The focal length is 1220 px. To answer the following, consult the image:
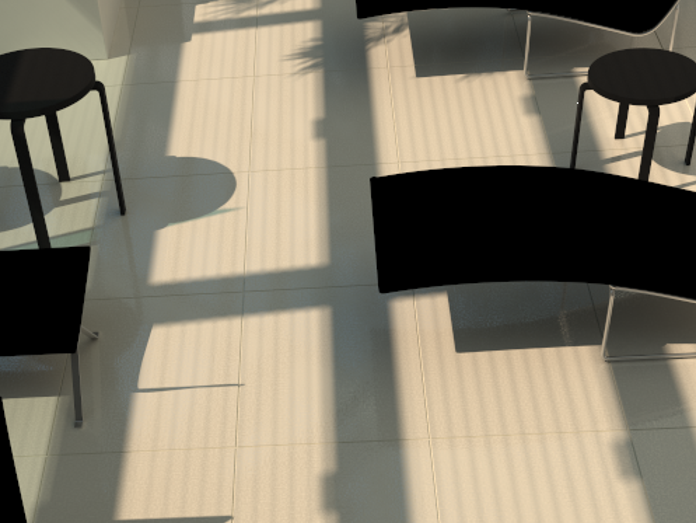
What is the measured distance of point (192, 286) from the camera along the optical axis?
6154mm

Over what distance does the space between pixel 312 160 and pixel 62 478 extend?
2.72 m

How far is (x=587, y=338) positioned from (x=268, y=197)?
2003mm

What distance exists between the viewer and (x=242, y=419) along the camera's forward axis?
5.30 metres

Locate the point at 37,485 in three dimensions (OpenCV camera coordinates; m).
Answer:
(-1.30, 0.91, 4.99)

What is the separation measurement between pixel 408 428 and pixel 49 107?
236cm

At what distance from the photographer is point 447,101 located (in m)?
7.61

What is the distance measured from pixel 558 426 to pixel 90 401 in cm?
205

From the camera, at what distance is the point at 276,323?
19.3 ft

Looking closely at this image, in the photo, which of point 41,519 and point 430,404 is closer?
point 41,519

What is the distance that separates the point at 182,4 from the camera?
8.92m

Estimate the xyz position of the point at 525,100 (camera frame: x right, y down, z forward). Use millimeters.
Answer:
(1012, -885, 7577)

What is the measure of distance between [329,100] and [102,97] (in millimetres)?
1732

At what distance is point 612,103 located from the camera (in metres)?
7.50

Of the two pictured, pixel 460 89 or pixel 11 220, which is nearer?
pixel 11 220

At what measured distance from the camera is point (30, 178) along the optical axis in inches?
244

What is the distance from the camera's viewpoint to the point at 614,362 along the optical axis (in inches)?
219

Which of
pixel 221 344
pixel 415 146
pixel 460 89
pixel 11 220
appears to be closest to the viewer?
pixel 221 344

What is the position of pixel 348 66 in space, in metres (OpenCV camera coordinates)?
(-0.01, -1.15, 8.03)

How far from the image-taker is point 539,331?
5.76 m

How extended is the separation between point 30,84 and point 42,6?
1.98 metres

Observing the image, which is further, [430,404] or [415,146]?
[415,146]

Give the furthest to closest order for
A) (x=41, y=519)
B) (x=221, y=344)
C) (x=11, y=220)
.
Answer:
(x=11, y=220)
(x=221, y=344)
(x=41, y=519)
